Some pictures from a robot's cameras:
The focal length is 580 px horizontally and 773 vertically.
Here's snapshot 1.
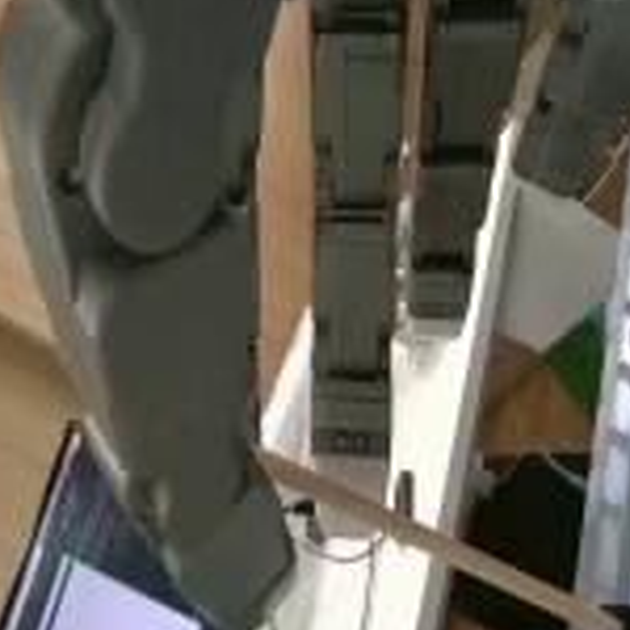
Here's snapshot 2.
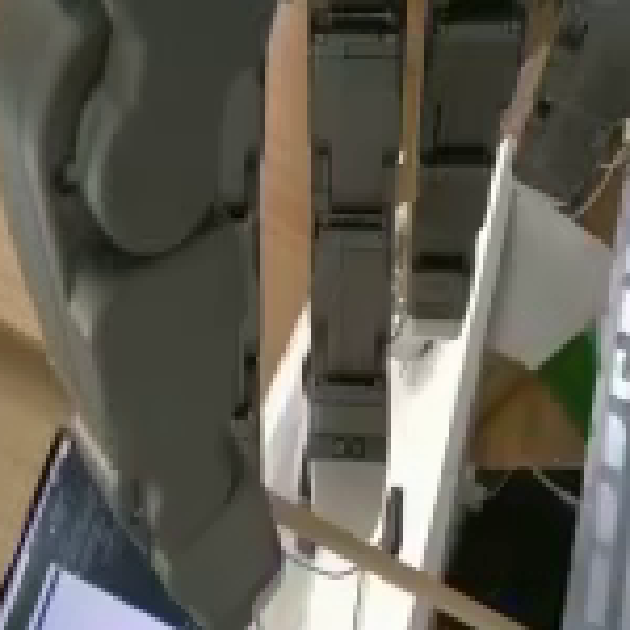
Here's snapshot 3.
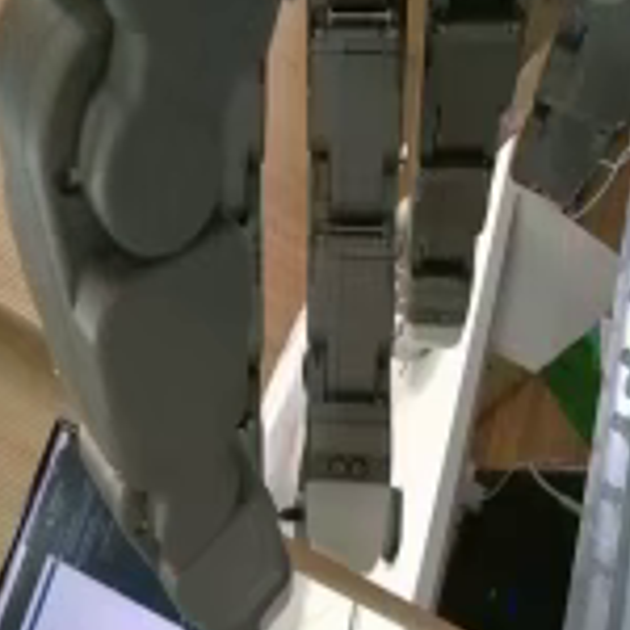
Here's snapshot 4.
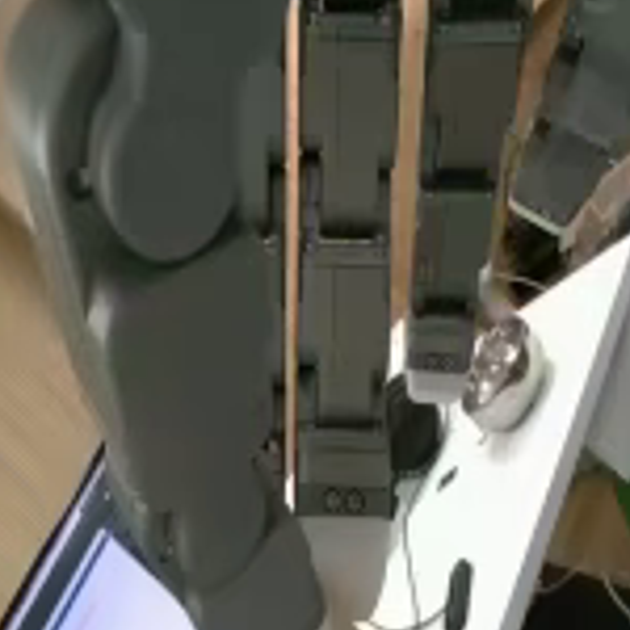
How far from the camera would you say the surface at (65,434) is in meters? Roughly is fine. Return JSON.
{"estimate_m": 2.4}
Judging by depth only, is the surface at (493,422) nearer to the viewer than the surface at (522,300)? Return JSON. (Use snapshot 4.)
{"estimate": true}
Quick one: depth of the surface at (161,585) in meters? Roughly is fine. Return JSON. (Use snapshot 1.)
{"estimate_m": 0.8}
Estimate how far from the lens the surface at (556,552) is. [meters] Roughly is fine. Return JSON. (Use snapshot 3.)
{"estimate_m": 0.7}
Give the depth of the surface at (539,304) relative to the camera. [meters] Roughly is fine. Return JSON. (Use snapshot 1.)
{"estimate_m": 0.7}
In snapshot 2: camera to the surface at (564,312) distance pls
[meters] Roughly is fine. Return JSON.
{"estimate_m": 0.7}
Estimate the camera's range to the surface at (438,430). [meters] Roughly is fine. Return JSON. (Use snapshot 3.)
{"estimate_m": 0.6}
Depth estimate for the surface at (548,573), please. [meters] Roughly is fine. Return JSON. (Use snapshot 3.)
{"estimate_m": 0.7}
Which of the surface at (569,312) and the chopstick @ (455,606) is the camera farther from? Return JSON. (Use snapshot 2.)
{"estimate": "surface at (569,312)"}
